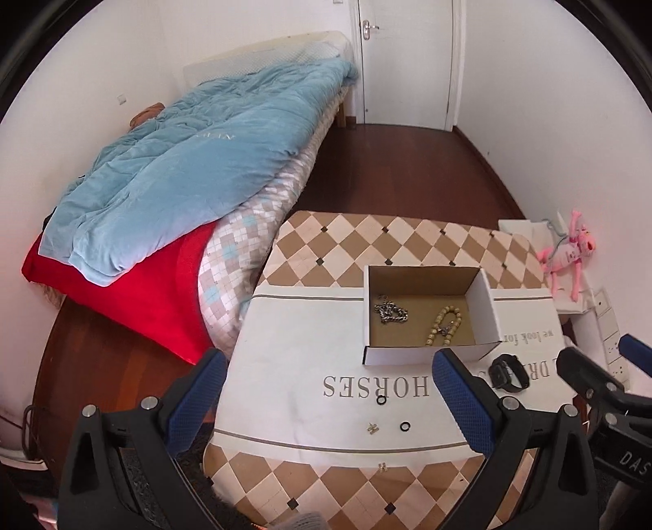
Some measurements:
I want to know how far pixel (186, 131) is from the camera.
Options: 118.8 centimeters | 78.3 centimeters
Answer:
78.3 centimeters
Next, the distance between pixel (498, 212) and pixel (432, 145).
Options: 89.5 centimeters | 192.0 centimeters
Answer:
89.5 centimeters
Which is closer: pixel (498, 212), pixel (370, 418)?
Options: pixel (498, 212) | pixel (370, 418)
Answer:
pixel (370, 418)
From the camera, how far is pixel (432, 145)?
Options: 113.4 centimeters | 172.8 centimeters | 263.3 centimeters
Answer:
172.8 centimeters
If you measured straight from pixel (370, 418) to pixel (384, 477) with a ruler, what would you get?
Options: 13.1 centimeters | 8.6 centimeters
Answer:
8.6 centimeters
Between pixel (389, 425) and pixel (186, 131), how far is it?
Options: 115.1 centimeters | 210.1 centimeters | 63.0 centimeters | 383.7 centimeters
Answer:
115.1 centimeters
